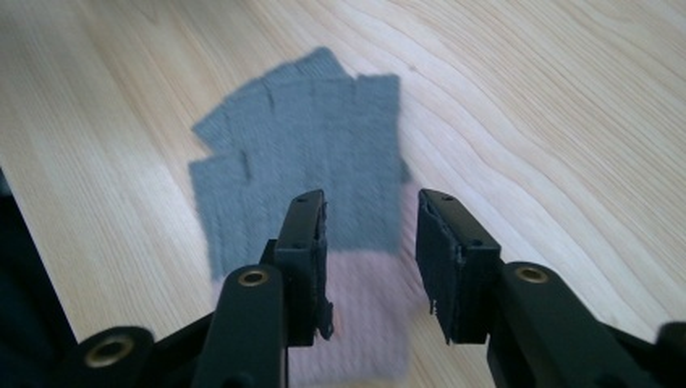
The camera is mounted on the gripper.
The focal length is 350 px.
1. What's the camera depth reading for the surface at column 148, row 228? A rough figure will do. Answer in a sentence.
The camera's distance to the surface at column 148, row 228 comes out to 19 cm.
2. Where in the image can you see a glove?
column 309, row 162
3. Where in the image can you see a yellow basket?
I'd need a view that shows the yellow basket, and this one doesn't.
